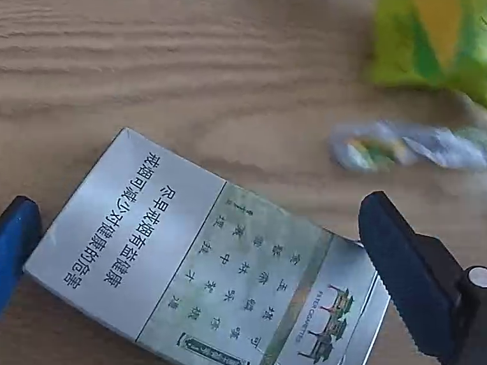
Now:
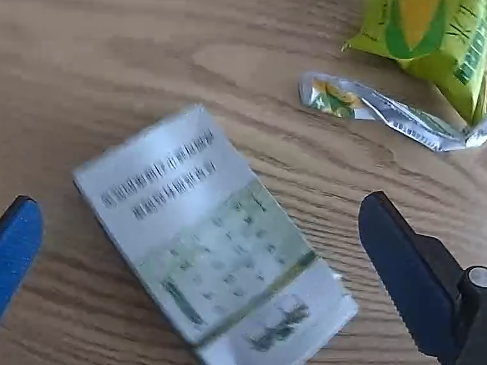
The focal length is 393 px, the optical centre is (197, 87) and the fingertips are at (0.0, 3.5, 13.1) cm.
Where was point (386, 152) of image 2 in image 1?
[437, 190]
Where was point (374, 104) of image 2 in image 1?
[417, 143]
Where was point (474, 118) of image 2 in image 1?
out of view
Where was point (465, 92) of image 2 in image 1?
out of view
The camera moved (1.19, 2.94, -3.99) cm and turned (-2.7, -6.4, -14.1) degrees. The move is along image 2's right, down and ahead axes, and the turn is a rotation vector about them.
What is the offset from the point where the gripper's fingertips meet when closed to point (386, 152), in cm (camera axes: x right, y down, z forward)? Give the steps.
Same point in image 1: (437, 190)
Lens distortion: too large to triangulate
Estimated depth: about 16.2 cm
Right of the camera: about 8.6 cm
Down from the camera: about 3.0 cm
Offset = (right, down, depth) - fingertips = (8.6, 3.0, 16.2) - (0.0, 3.5, 13.1) = (8.6, -0.5, 3.1) cm
If I closed now, would that point be between the fingertips? no
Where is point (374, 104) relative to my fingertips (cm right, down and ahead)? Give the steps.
Same point in image 1: (417, 143)
Lens distortion: too large to triangulate
Estimated depth: about 17.0 cm
Right of the camera: about 8.3 cm
Down from the camera: about 0.8 cm
Offset = (right, down, depth) - fingertips = (8.3, 0.8, 17.0) - (0.0, 3.5, 13.1) = (8.3, -2.7, 3.9) cm
If I closed now, would that point be between the fingertips? no
